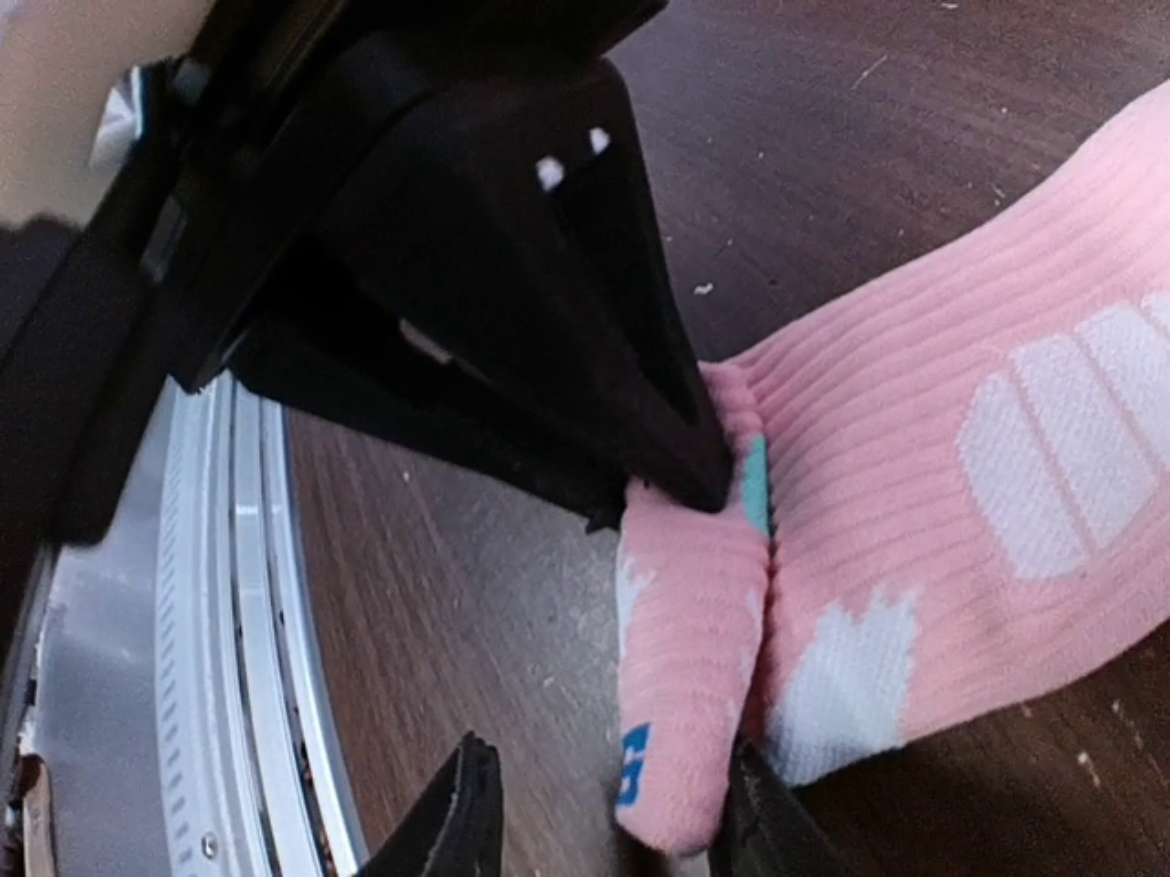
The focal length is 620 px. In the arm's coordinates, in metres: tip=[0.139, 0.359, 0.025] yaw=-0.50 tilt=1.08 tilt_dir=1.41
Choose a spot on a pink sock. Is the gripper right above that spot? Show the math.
Pink sock: at (964, 419)
Going straight down, the gripper lands at: (651, 767)
Error right in the picture ≈ 0.068 m
Error up in the picture ≈ 0.047 m
Picture right, in the arm's axes = (cos(yaw), sin(yaw)) = (cos(-0.50), sin(-0.50)) = (0.878, -0.479)
Picture up, in the arm's axes = (-sin(yaw), cos(yaw)) = (0.479, 0.878)
Move = error right * picture right + error up * picture up = 0.068 * (0.878, -0.479) + 0.047 * (0.479, 0.878) = (0.082, 0.009) m
Target = tip + move = (0.139, 0.359) + (0.082, 0.009) = (0.221, 0.368) m
Length of the move = sqrt(0.082^2 + 0.009^2) = 0.082 m
Lined up (within 0.02 m)? 0.082 >= 0.02, so no
